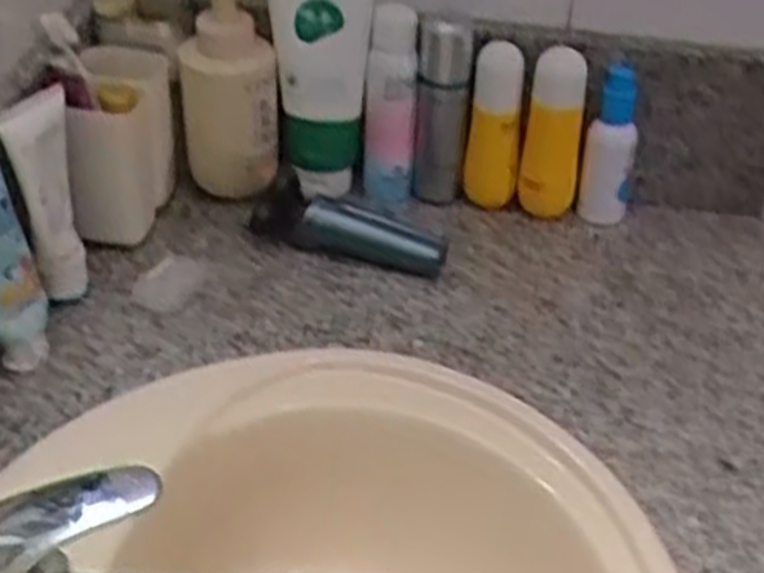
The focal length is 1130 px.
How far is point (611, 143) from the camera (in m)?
0.962
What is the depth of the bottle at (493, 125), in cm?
96.0
